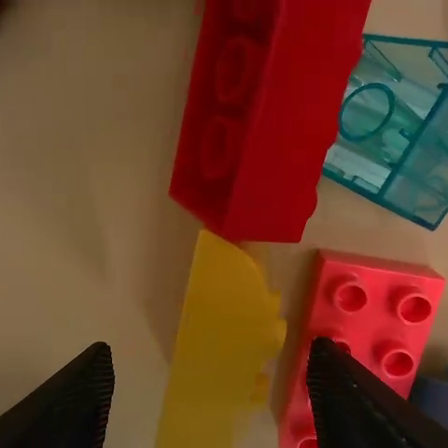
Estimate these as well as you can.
Would a move to the left bring the gripper in line with the pink-red studded block @ (370, 322)? Return a boolean.
False
Looking at the image, is the red block @ (280, 141) situated on the gripper's left or right?
right
